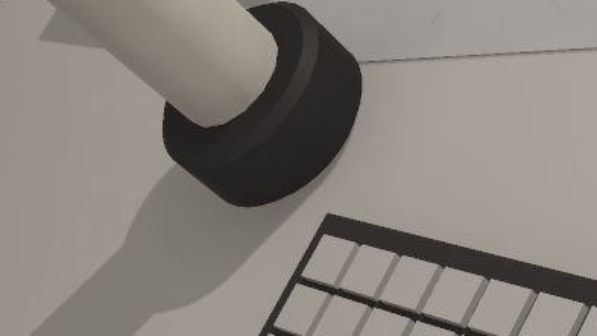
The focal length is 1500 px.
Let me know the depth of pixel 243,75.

52.6 cm

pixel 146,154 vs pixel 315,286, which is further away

pixel 146,154

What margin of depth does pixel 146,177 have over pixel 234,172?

8.1 cm

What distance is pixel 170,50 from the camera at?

51.0 cm

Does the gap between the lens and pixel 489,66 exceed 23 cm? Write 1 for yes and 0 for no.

1

